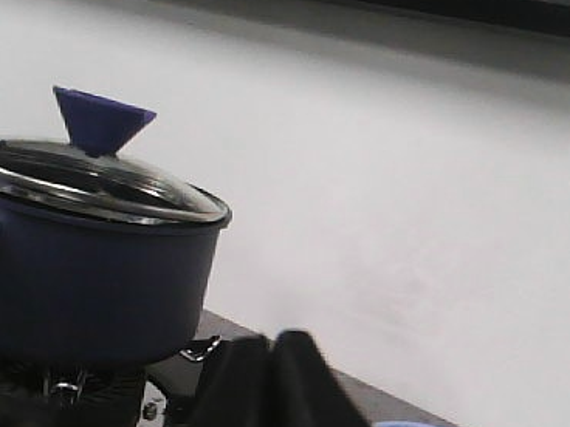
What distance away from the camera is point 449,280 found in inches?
24.34

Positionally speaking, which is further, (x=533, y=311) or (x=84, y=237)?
(x=533, y=311)

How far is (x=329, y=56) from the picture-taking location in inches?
26.13

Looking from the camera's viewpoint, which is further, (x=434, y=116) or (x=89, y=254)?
(x=434, y=116)

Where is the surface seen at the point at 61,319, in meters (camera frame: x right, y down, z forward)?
(-0.117, 0.055, 0.397)

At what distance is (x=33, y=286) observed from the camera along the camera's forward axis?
1.279ft

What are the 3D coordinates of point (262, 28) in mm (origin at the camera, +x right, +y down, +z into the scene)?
(-21, -172, 698)

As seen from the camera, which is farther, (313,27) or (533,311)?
(313,27)

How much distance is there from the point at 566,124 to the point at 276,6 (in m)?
0.28

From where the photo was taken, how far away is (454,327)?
2.032ft

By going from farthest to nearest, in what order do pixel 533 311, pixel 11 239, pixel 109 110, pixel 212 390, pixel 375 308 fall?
pixel 375 308
pixel 533 311
pixel 109 110
pixel 11 239
pixel 212 390

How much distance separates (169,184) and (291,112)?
10.01 inches

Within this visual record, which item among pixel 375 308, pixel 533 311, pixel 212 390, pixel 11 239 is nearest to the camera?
pixel 212 390

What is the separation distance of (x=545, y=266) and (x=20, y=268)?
384 millimetres

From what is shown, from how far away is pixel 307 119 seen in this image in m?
0.68

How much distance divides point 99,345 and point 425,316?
30.9 cm

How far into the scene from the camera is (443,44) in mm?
611

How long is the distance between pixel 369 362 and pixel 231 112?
26.4 centimetres

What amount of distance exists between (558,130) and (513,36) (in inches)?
3.17

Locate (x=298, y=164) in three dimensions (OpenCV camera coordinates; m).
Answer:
(0.012, -0.044, 0.685)

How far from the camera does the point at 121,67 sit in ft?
2.59

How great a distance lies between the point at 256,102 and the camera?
0.70 metres

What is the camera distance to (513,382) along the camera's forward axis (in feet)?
1.96
